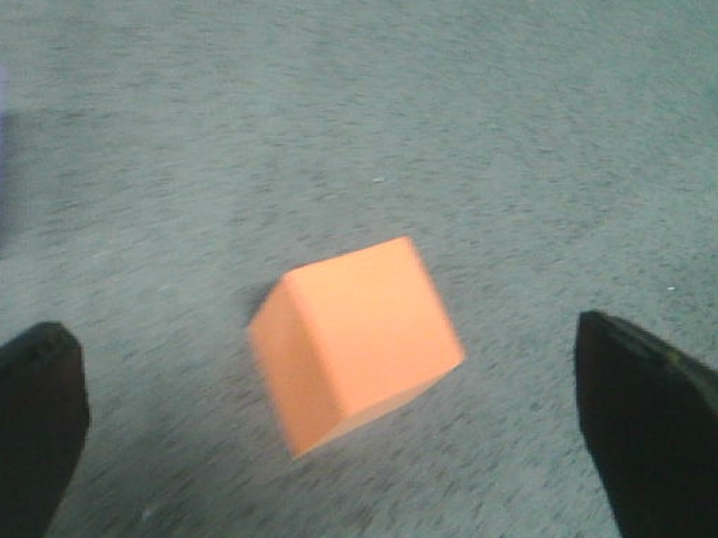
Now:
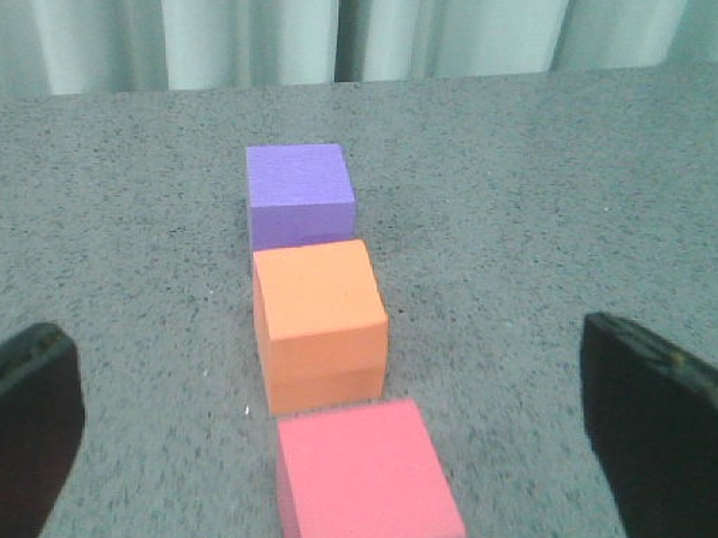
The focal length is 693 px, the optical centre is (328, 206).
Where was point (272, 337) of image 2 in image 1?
out of view
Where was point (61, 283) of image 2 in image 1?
out of view
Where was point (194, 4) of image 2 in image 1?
out of view
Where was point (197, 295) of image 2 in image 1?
out of view
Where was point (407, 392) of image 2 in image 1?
hidden
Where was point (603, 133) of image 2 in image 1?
[405, 63]
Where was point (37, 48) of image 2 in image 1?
out of view
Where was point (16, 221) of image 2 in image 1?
out of view
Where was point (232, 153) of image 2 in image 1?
out of view
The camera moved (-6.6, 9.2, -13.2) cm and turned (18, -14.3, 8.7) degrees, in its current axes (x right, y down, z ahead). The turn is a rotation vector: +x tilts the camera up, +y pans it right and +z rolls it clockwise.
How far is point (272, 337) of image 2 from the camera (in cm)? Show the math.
Same point in image 1: out of view, so can't triangulate
Depth by eye ≈ 31.3 cm
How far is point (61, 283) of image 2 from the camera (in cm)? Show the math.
Same point in image 1: out of view, so can't triangulate
Depth by eye ≈ 41.1 cm
